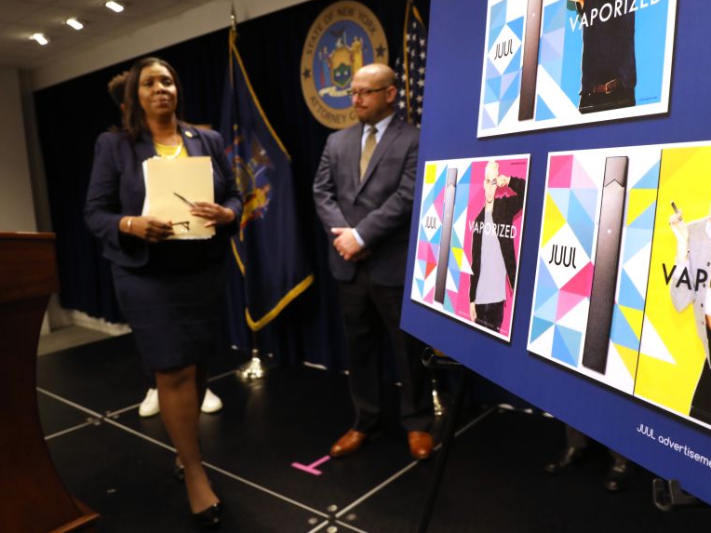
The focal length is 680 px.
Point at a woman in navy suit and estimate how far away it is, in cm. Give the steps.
Position in the image: (163, 266)
Opposite edges: (144, 58), (200, 523)
Apparent size = sqrt((200 - 144)^2 + (523 - 58)^2) = 468 px
True size: about 165.4 cm
Distance = focal length * true size / apparent size = 680 * 165.4 / 468 = 240.3 cm
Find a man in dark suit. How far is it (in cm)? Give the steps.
Position in the image: (374, 253)
Opposite edges: (363, 69), (416, 457)
Apparent size = sqrt((416 - 363)^2 + (457 - 69)^2) = 392 px
True size: about 167.4 cm
Distance = focal length * true size / apparent size = 680 * 167.4 / 392 = 290.4 cm
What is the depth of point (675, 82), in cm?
120.4
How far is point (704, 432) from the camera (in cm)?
114.7
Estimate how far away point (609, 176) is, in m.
1.282
